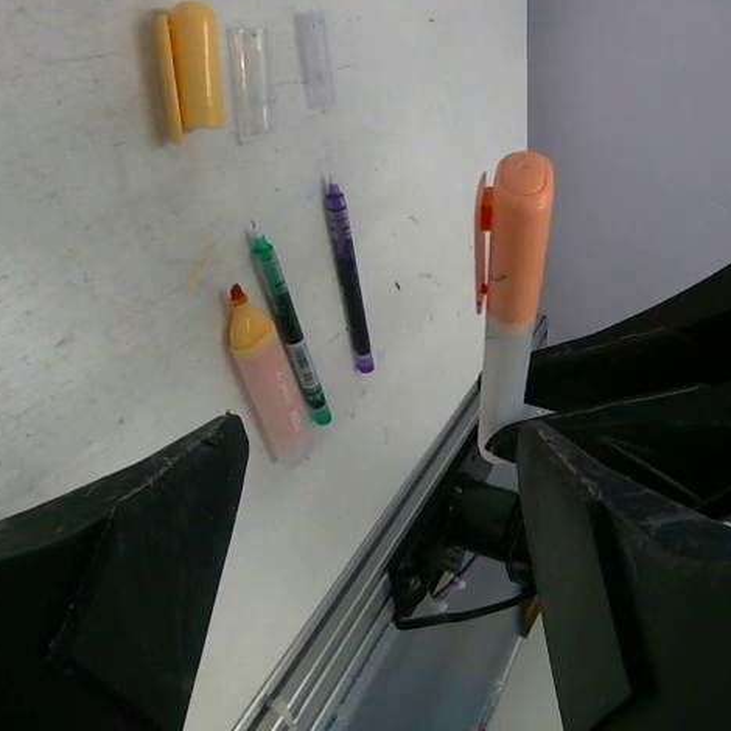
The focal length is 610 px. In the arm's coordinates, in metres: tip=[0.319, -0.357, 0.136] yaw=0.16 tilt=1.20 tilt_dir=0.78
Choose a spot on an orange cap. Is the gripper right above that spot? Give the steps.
Orange cap: at (514, 209)
Spot straight below the gripper: (60, 366)
Error right in the image ≈ 0.023 m
Error up in the image ≈ 0.052 m
Image right, in the arm's axes = (cos(yaw), sin(yaw)) = (cos(0.16), sin(0.16)) = (0.987, 0.159)
Image up, in the arm's axes = (-sin(yaw), cos(yaw)) = (-0.159, 0.987)
Move = error right · image right + error up · image up = 0.023 · (0.987, 0.159) + 0.052 · (-0.159, 0.987) = (0.014, 0.055) m
New position = tip + move = (0.319, -0.357) + (0.014, 0.055) = (0.333, -0.302) m
Distance to move = √(0.014² + 0.055²) = 0.057 m
Lined up (within 0.02 m)? 0.057 ≥ 0.02, so no
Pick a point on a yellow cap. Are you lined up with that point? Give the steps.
Yellow cap: at (188, 61)
Spot straight below the gripper: (60, 366)
Error right in the image ≈ 0.050 m
Error up in the image ≈ 0.096 m
Image right, in the arm's axes = (cos(yaw), sin(yaw)) = (cos(0.16), sin(0.16)) = (0.987, 0.159)
Image up, in the arm's axes = (-sin(yaw), cos(yaw)) = (-0.159, 0.987)
Move = error right · image right + error up · image up = 0.050 · (0.987, 0.159) + 0.096 · (-0.159, 0.987) = (0.034, 0.103) m
New position = tip + move = (0.319, -0.357) + (0.034, 0.103) = (0.353, -0.254) m
Distance to move = √(0.034² + 0.103²) = 0.108 m
Lined up (within 0.02 m)? 0.108 ≥ 0.02, so no
